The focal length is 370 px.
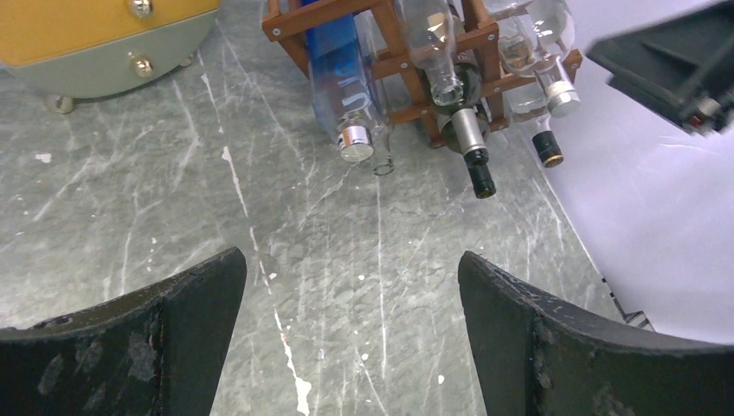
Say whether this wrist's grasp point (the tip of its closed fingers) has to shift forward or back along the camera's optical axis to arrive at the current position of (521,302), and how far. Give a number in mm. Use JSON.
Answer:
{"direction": "back", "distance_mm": 59}

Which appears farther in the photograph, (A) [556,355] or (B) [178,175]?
(B) [178,175]

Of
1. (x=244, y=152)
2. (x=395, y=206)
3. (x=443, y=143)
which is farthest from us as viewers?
(x=443, y=143)

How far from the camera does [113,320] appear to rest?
76 millimetres

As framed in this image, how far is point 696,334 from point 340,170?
67.0 centimetres

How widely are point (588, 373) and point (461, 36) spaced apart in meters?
0.44

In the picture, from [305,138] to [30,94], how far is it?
30.6cm

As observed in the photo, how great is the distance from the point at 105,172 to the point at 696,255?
34.16 inches

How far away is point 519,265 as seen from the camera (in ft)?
2.02

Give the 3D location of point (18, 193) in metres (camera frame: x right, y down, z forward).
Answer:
(-0.332, -0.016, 0.353)

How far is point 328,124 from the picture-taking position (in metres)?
0.38

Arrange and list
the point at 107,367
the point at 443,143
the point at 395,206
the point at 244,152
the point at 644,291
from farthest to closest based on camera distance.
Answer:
the point at 644,291
the point at 443,143
the point at 395,206
the point at 244,152
the point at 107,367

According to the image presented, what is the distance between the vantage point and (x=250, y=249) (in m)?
0.43

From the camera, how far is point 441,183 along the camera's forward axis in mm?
615

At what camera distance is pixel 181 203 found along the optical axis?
41.7 cm

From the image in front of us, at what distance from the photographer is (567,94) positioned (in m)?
0.42

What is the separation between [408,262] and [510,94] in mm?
286

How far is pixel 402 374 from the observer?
17.47 inches

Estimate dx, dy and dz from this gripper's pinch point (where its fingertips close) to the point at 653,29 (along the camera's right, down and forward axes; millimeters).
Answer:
(211, -146, 113)

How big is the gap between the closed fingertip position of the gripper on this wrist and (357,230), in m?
0.35

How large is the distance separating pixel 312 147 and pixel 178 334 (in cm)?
45.3

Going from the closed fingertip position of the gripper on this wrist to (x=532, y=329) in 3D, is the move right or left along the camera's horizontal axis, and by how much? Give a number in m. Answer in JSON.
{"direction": "right", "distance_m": 0.043}

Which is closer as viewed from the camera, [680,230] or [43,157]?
[43,157]

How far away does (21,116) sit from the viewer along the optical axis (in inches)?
15.06

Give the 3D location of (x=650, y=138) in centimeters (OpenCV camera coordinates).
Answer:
(49.4, -12.5, 64.2)

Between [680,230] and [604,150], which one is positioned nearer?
[680,230]

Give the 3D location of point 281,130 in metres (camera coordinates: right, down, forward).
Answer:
(-0.117, -0.111, 0.520)
